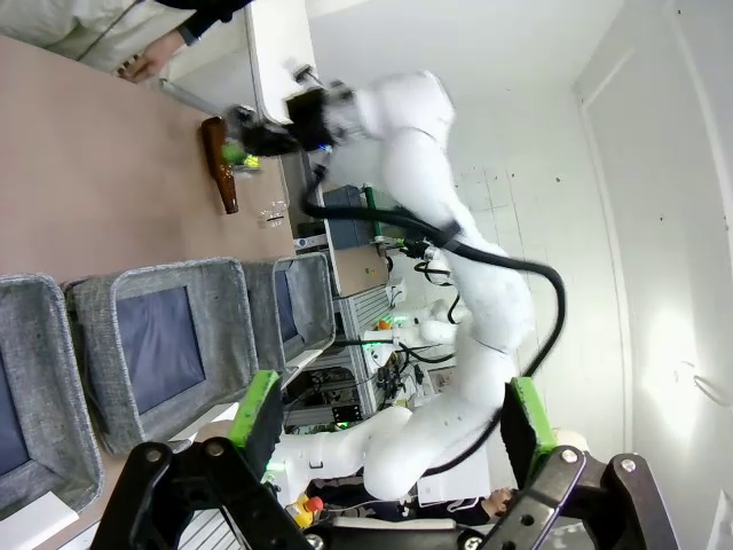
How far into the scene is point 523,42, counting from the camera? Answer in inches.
93.4 inches.
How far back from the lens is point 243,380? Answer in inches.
25.8 inches.
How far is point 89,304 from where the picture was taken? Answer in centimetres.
38.0 centimetres.
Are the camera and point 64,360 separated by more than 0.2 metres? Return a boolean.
True
